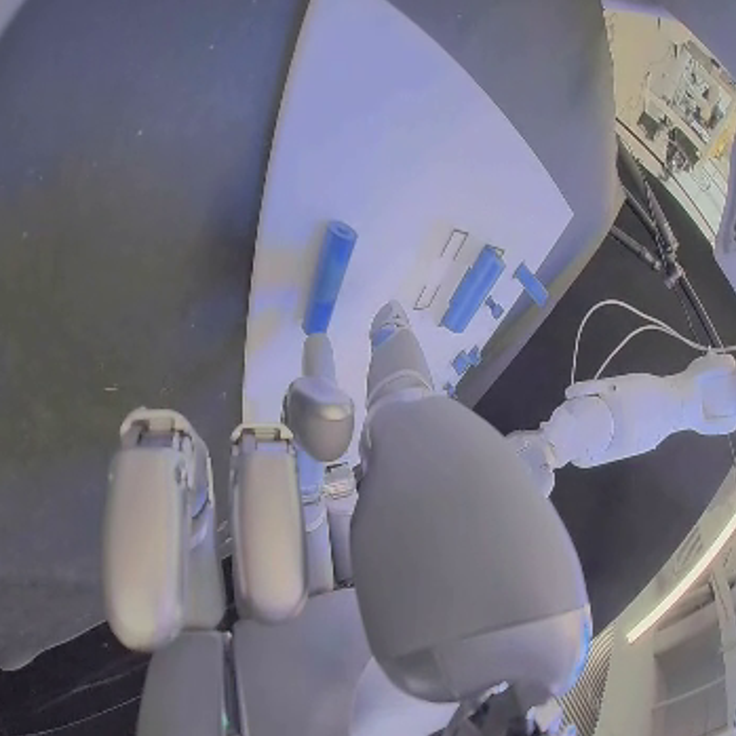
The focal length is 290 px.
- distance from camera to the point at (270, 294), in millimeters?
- Roughly 132 mm
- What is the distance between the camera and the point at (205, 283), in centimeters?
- Roughly 11.1 cm
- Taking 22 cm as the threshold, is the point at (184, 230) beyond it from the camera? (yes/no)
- No
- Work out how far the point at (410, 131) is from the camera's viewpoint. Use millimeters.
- Roughly 117 mm
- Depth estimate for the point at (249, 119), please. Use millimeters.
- Roughly 82 mm
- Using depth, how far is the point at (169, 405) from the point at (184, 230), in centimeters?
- Roughly 8.2 cm
